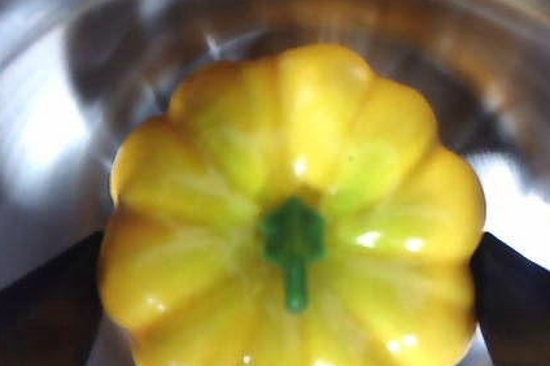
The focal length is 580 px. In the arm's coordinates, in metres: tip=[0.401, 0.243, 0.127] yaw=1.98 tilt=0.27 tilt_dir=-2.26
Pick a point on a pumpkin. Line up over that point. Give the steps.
Pumpkin: pixel (296, 229)
Where the gripper would land: (291, 250)
Gap right in the image: about 0.003 m
Gap up in the image: about 0.010 m
Image right, in the arm's axes = (cos(yaw), sin(yaw)) = (cos(1.98), sin(1.98)) = (-0.398, 0.917)
Image up, in the arm's axes = (-sin(yaw), cos(yaw)) = (-0.917, -0.398)
Move = gap right * image right + gap up * image up = 0.003 * (-0.398, 0.917) + 0.010 * (-0.917, -0.398) = (-0.010, -0.001) m
Goal = tip + move = (0.401, 0.243) + (-0.010, -0.001) = (0.391, 0.242) m
Length of the move = sqrt((-0.010)^2 + (-0.001)^2) = 0.010 m
Lined up before the move (within 0.02 m)? 0.010 < 0.02, so yes
